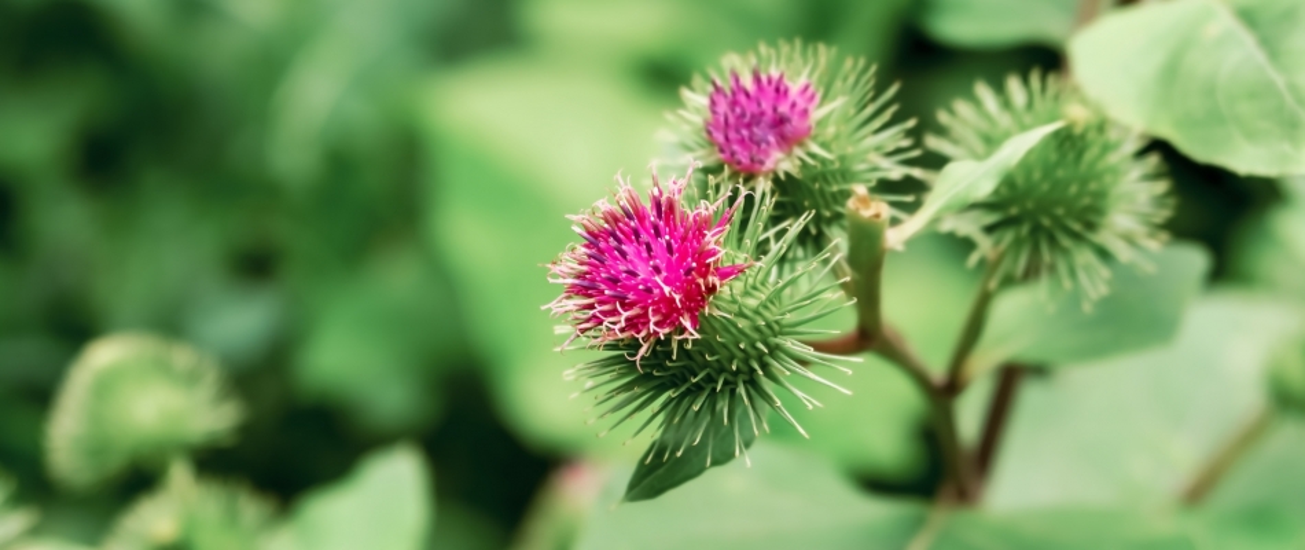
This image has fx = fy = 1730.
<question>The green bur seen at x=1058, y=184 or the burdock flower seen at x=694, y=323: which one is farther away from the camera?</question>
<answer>the green bur</answer>
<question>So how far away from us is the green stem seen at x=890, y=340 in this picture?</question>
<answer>0.251 m</answer>
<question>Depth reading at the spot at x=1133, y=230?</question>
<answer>0.262 m</answer>
